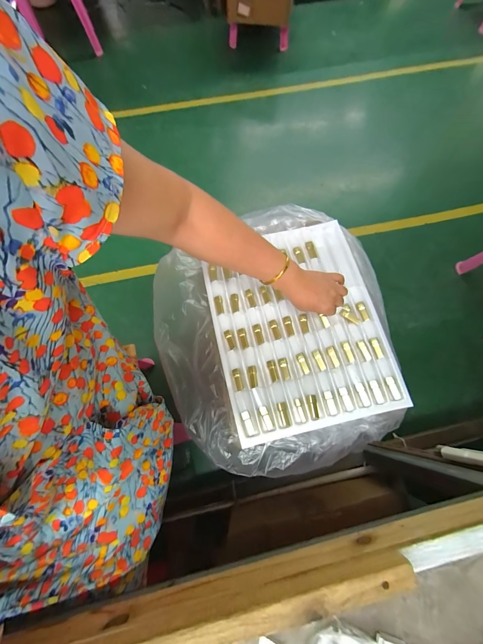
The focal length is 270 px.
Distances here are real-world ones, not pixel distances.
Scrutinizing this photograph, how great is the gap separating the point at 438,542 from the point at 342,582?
0.360ft

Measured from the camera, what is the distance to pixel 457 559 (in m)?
0.26

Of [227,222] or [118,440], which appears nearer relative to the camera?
[118,440]

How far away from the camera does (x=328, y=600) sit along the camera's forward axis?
0.23 m

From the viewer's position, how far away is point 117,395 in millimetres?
336

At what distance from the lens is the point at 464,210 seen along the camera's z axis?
119.4 centimetres

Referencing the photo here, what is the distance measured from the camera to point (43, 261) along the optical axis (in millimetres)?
172

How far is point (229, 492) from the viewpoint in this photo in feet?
2.45

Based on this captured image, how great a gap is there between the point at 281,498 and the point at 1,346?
28.85 inches

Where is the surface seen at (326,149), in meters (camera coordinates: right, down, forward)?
(0.466, -0.942, 1.461)

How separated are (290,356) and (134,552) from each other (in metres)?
0.37

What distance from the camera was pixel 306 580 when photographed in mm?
252

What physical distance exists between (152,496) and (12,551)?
0.491ft

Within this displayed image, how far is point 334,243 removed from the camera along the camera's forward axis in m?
0.60

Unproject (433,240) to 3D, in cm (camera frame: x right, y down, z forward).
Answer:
(84.8, -36.2, 118.0)

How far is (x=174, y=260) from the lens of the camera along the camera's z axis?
58.9 centimetres

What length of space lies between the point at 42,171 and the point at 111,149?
54mm

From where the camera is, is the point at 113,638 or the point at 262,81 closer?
the point at 113,638

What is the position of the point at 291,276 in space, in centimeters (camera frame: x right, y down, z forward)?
(7.9, -7.1, 42.0)

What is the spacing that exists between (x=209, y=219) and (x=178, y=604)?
0.41 metres

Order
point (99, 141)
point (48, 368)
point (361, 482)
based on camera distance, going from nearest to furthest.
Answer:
point (99, 141) < point (48, 368) < point (361, 482)

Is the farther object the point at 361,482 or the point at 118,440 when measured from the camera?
the point at 361,482

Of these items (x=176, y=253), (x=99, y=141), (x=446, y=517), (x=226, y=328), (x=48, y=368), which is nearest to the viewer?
(x=99, y=141)
